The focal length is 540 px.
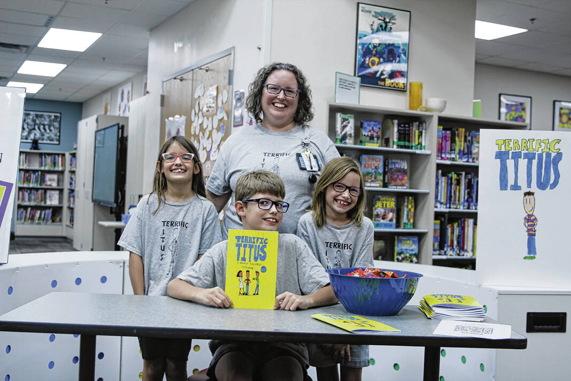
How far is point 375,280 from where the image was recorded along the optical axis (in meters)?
1.46

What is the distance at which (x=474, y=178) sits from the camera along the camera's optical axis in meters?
4.43

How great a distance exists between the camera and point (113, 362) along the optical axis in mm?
2420

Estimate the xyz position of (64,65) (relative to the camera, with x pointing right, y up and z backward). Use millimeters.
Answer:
(-3487, 1974, -8484)

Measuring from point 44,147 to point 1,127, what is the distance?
10885mm

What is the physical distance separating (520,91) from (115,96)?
7011 millimetres

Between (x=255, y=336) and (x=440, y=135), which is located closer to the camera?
(x=255, y=336)

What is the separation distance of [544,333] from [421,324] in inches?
37.5

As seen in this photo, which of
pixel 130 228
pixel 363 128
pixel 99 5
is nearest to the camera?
pixel 130 228

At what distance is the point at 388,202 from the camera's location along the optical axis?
413 centimetres

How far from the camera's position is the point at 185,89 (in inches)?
207

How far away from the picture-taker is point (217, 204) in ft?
7.66

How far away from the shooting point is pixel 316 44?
4.05 metres

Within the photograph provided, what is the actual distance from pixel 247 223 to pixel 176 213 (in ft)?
1.14

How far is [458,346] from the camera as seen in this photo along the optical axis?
4.40ft

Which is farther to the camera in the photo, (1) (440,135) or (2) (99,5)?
(2) (99,5)

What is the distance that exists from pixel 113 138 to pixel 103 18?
1.85m

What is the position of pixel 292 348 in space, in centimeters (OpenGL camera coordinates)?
(2, -48, -164)

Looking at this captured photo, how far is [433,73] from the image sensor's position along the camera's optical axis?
4.52 metres

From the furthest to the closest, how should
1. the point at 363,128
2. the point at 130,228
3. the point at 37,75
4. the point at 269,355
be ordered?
the point at 37,75 > the point at 363,128 > the point at 130,228 > the point at 269,355

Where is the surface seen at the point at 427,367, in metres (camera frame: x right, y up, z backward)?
(0.41, -0.50, -1.53)

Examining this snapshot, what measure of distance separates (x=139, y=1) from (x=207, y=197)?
3.80 metres
